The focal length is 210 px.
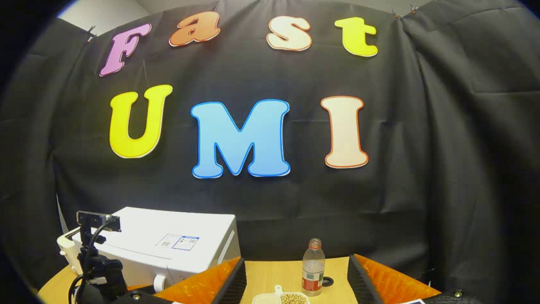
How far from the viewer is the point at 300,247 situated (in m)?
0.692

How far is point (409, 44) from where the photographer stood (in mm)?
669

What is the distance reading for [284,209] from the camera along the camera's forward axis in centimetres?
70.2

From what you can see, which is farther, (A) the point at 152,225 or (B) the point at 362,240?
(B) the point at 362,240

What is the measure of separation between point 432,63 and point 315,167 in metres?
0.734

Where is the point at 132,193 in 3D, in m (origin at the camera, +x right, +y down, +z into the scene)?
(-0.571, 0.169, 0.685)

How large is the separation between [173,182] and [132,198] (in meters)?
0.225

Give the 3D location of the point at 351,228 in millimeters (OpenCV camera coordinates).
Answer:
(304, 326, 686)

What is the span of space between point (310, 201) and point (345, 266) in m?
0.295

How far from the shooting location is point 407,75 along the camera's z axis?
2.201ft

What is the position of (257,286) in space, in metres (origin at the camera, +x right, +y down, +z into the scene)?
(-0.051, 0.451, 0.493)

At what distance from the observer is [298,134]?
2.335 feet

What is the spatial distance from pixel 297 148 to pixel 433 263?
79.3 centimetres

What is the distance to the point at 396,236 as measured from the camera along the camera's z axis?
64.1 centimetres

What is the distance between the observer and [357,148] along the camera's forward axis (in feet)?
2.304

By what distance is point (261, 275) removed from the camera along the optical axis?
548mm

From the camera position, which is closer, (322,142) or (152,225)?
(152,225)

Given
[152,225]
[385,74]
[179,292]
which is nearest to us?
[179,292]

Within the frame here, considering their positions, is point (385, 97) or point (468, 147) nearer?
point (468, 147)

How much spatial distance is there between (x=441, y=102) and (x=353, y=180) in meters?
0.518

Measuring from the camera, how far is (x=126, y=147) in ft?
2.226

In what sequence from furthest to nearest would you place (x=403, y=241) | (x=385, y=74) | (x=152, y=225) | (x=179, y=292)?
(x=385, y=74)
(x=403, y=241)
(x=152, y=225)
(x=179, y=292)

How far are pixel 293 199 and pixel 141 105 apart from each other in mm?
724
